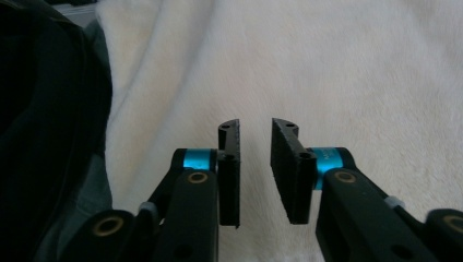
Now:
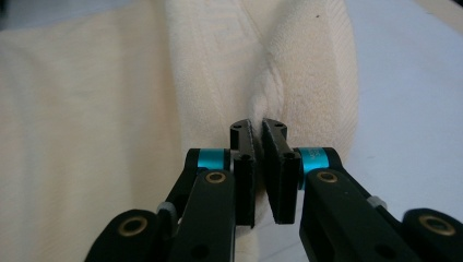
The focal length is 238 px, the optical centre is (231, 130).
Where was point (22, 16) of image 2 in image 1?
out of view
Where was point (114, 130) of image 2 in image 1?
[369, 36]
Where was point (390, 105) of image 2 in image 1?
out of view
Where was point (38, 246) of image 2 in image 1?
[317, 132]
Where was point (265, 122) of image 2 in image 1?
moved
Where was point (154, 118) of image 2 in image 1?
[417, 31]
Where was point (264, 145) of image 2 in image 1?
moved
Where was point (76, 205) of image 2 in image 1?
[349, 102]
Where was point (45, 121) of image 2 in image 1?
[283, 16]
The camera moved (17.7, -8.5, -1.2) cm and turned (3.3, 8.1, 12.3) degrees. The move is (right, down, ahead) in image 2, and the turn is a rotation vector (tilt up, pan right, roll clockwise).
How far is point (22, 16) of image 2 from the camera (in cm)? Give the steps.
Match in image 1: out of view, so can't triangulate
Depth: about 32.0 cm
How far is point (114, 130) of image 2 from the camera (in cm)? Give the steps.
Match in image 1: (369, 36)
Lens distortion: small
Corrected for the turn = (369, 36) rotated by (-3.3, -8.1, -12.3) degrees = (306, 35)
Disparity in x = 306 - 114 = 192 px
Pixels from centre = 306 - 231 = 75 px
Depth = (focal length * move right - pixels from centre * move ahead) / disparity = (238 * 17.7 - 75 * (-1.2)) / 192 = (4212.6 - (-90)) / 192 = 4302.6 / 192 = 22.4 cm
